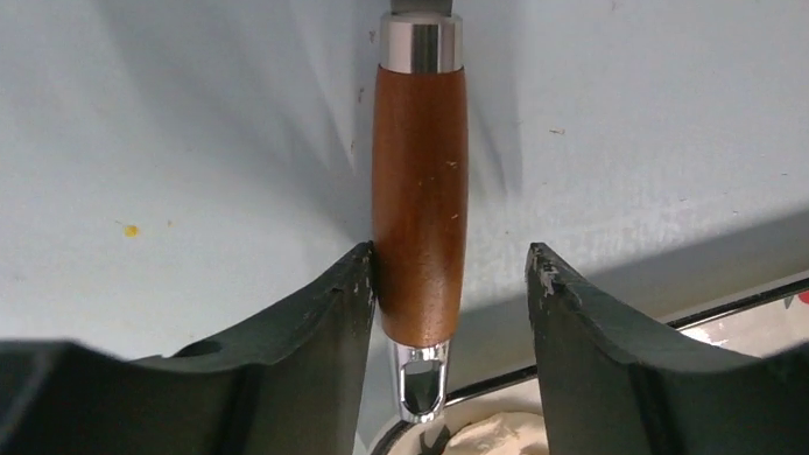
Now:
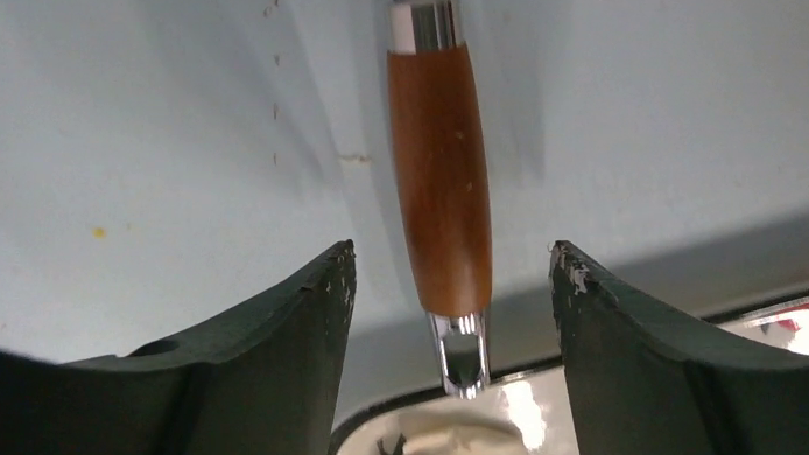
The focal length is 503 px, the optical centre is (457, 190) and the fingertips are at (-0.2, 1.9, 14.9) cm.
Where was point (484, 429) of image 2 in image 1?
[530, 415]
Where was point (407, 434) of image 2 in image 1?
[451, 426]
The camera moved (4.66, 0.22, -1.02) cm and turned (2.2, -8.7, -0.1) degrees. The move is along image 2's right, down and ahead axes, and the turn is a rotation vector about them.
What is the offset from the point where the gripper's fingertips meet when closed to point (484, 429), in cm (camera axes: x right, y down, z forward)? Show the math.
Same point in image 1: (530, 415)
Lens distortion: small
With the camera's turn undone = (530, 415) rotated by (-2.2, 8.7, 0.1) degrees = (612, 447)
Parallax in x = 612 - 484 = 128 px
Pixels from centre = 612 - 457 = 155 px
Depth = (focal length * move right - pixels from centre * move ahead) / parallax = (503 * 4.66 - 155 * (-1.02)) / 128 = (2343.98 - (-158.1)) / 128 = 2502.08 / 128 = 19.5 cm
Right of the camera = (x - centre x) * depth / focal length = (484 - 457) * 19.5 / 503 = 1.0 cm
Down from the camera = (y - centre y) * depth / focal length = (429 - 190) * 19.5 / 503 = 9.3 cm
Offset = (right, down, depth) - fingertips = (1.0, 9.3, 19.5) - (-0.2, 1.9, 14.9) = (1.2, 7.4, 4.6) cm
Between the fingers? no
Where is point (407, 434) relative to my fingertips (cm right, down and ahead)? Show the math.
Same point in image 1: (451, 426)
Lens distortion: small
With the camera's turn undone = (451, 426) rotated by (-2.2, 8.7, 0.1) degrees = (528, 453)
Parallax in x = 528 - 407 = 121 px
Pixels from centre = 528 - 457 = 71 px
Depth = (focal length * move right - pixels from centre * move ahead) / parallax = (503 * 4.66 - 71 * (-1.02)) / 121 = (2343.98 - (-72.42)) / 121 = 2416.4 / 121 = 20.0 cm
Right of the camera = (x - centre x) * depth / focal length = (407 - 457) * 20.0 / 503 = -2.0 cm
Down from the camera = (y - centre y) * depth / focal length = (434 - 190) * 20.0 / 503 = 9.7 cm
Offset = (right, down, depth) - fingertips = (-2.0, 9.7, 20.0) - (-0.2, 1.9, 14.9) = (-1.8, 7.8, 5.1) cm
Between the fingers? no
